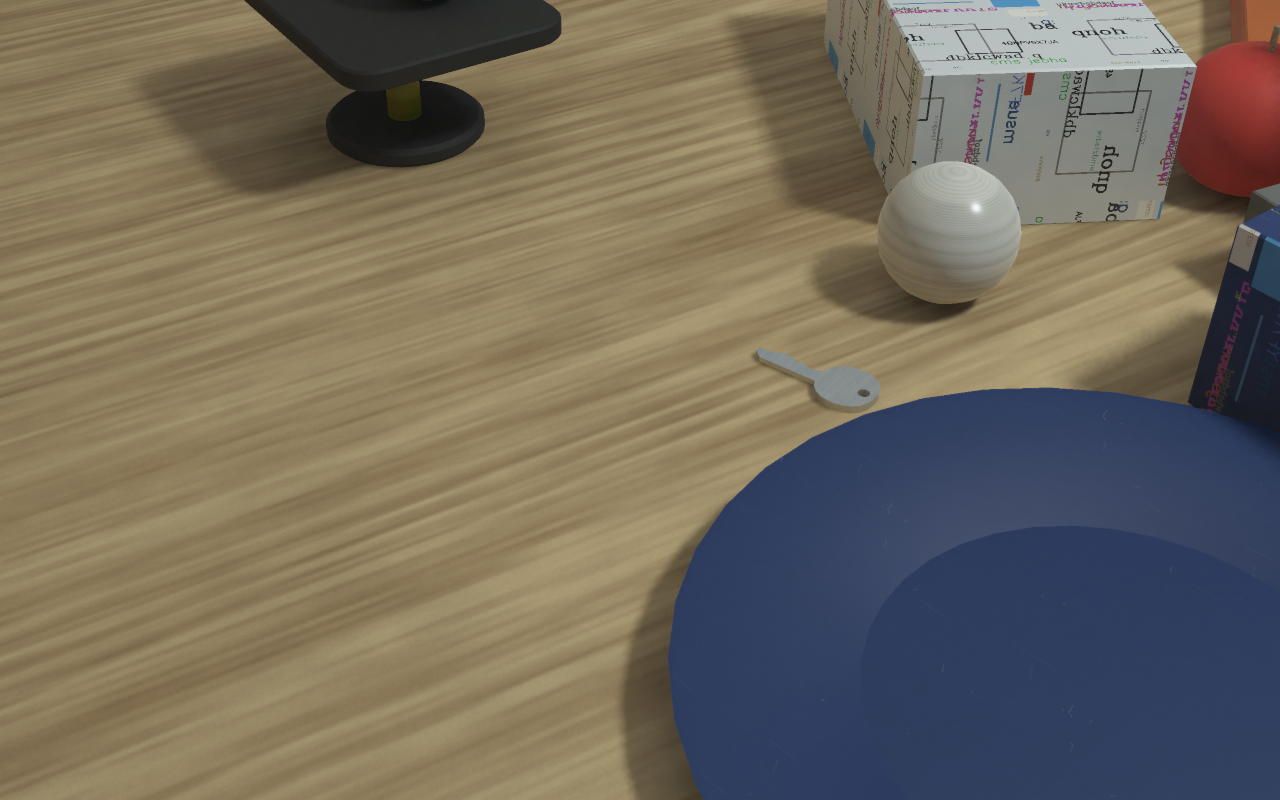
Depth reading at the box at (x=1020, y=97)?
560 millimetres
distance camera the key at (x=830, y=382)
510 millimetres
The ball at (x=949, y=232) and the spot at (x=1243, y=201): how much farther off is the second one?
91 millimetres
Tell me how far into the scene the spot at (x=1209, y=677) sits, measured from the camera.
409 millimetres
Give me the depth of the spot at (x=695, y=653).
399 millimetres
